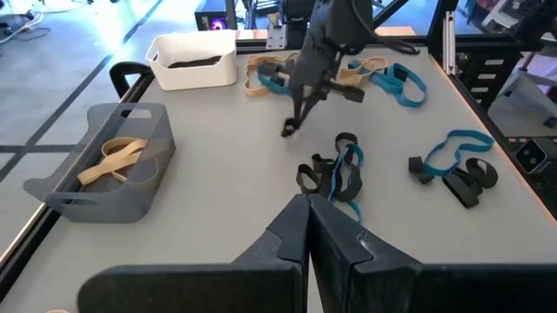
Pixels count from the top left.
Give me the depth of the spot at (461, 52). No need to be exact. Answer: 68 centimetres
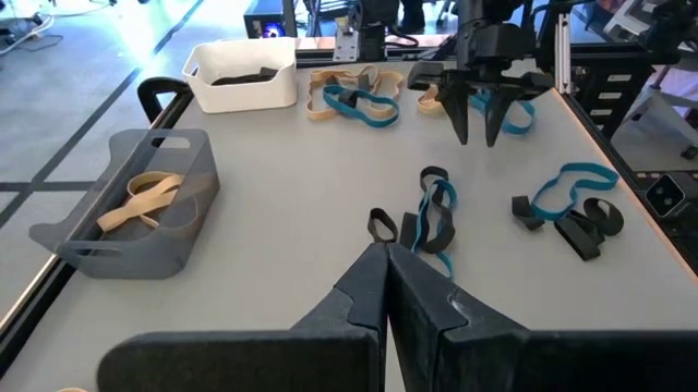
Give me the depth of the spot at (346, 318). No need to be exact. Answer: 6 centimetres
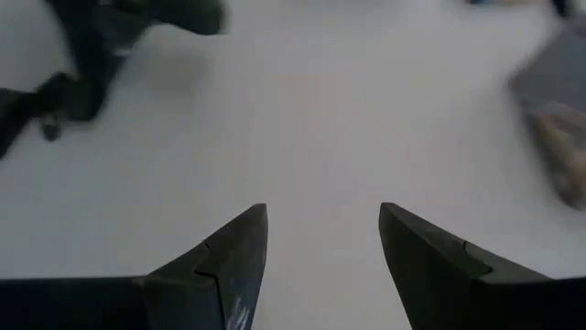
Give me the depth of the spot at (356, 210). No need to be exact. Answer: 26 centimetres
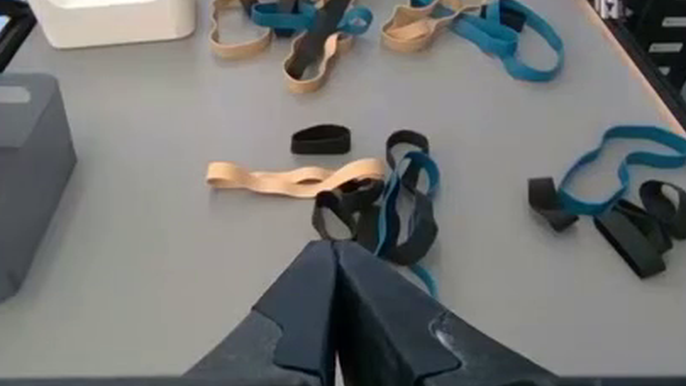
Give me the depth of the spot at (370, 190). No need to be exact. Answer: 45 centimetres
